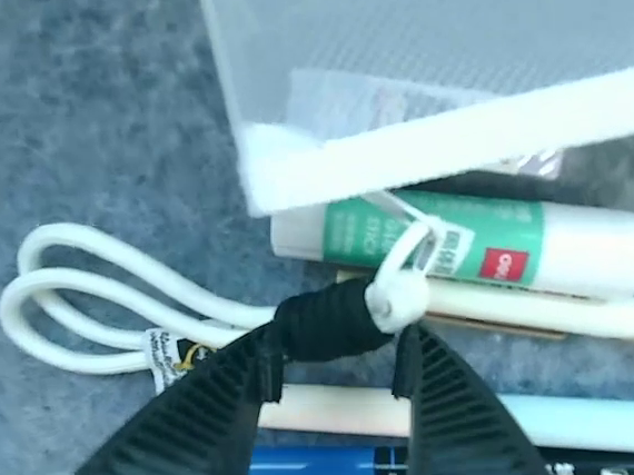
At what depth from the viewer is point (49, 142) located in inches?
5.59

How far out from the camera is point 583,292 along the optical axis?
0.113 metres

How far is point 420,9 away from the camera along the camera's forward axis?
0.383ft

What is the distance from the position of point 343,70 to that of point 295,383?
8.8 centimetres

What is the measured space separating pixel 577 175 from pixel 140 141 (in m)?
0.111

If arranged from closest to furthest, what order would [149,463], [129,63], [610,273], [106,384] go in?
[149,463] → [610,273] → [129,63] → [106,384]

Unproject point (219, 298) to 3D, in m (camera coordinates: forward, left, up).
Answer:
(0.142, 0.028, -0.017)

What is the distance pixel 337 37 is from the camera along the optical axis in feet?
0.397

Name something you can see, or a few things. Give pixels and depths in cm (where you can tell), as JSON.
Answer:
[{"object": "green-and-white glue stick", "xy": [462, 244], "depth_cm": 10.9}, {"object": "blue pen", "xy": [306, 466], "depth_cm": 14.4}, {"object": "looped white cord", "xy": [117, 293]}, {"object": "pale stick", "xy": [328, 411], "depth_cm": 14.0}]

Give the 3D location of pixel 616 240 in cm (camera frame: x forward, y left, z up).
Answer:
(10.5, -6.3, -0.1)

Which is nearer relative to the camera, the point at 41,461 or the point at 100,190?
the point at 100,190

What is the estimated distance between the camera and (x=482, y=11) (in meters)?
0.115

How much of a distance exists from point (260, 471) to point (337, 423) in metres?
0.029

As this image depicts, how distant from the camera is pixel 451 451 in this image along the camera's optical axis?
84mm

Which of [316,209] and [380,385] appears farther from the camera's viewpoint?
[380,385]

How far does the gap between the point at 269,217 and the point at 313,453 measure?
0.230 feet

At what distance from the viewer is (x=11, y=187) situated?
0.484 feet

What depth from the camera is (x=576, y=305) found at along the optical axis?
11.7 cm
